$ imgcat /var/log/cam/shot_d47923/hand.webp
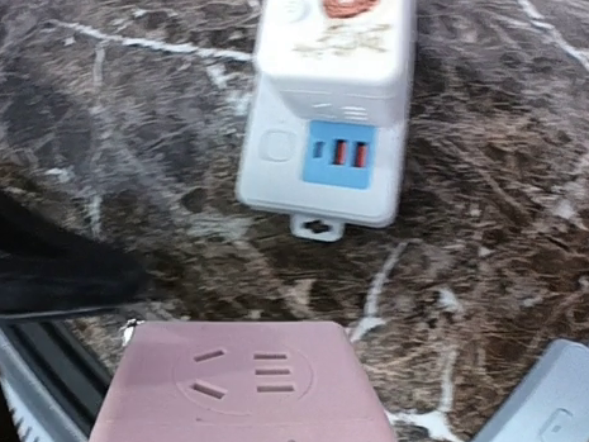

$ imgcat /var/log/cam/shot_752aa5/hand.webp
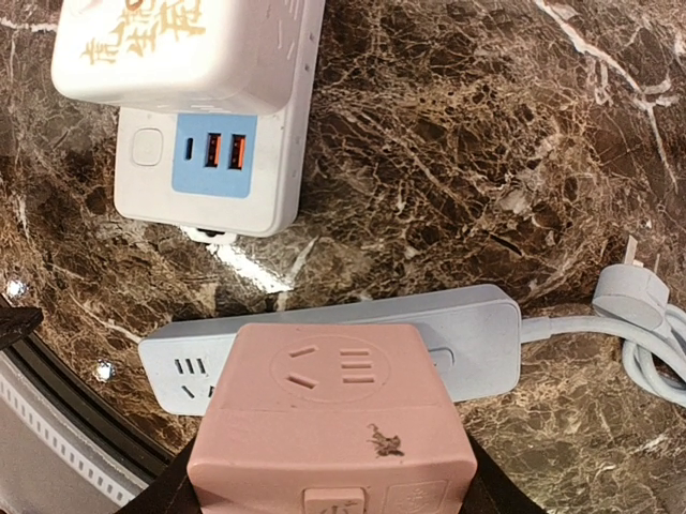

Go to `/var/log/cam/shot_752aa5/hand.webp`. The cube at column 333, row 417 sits 3 inches from the camera.
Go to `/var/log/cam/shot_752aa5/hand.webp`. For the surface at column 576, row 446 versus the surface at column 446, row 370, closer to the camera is the surface at column 446, row 370.
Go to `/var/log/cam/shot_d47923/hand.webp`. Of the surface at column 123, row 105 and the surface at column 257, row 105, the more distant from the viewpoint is the surface at column 123, row 105.
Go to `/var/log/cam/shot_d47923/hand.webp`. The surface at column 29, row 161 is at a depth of 12 inches.
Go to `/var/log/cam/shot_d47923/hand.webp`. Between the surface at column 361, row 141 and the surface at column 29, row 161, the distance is 10 inches.
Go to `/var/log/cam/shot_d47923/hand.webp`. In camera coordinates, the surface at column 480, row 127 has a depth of 9 inches.
